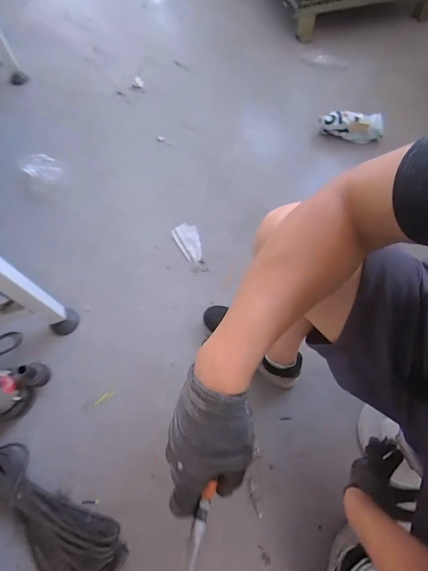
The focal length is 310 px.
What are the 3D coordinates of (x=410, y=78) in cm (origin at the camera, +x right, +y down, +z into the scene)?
(84.3, -89.0, 131.8)

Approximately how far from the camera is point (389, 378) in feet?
1.483

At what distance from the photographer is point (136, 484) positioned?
70.8 centimetres

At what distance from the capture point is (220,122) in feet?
5.981

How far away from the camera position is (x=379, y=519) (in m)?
0.408

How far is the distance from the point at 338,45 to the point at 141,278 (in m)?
1.356

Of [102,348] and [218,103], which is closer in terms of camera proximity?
[102,348]

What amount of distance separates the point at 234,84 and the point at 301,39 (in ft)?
1.273

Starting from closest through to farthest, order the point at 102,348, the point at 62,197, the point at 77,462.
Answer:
the point at 77,462
the point at 102,348
the point at 62,197

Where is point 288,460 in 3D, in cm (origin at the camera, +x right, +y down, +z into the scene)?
(17.6, 41.4, 72.5)

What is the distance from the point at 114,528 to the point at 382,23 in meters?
2.054

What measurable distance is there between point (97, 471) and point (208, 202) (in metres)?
0.901

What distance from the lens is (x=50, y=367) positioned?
0.804 metres

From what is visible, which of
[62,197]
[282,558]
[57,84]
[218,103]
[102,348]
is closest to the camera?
[282,558]

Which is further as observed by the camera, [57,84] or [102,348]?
[57,84]

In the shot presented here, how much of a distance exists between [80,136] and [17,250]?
502mm

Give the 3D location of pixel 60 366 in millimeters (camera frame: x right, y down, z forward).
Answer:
(-405, 214, 812)

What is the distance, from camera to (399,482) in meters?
0.700

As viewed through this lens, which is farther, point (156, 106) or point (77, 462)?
point (156, 106)

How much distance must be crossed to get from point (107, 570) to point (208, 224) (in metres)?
0.993

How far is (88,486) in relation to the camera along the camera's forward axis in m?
0.708

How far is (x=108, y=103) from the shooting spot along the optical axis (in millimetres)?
1169

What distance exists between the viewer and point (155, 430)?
30.49 inches
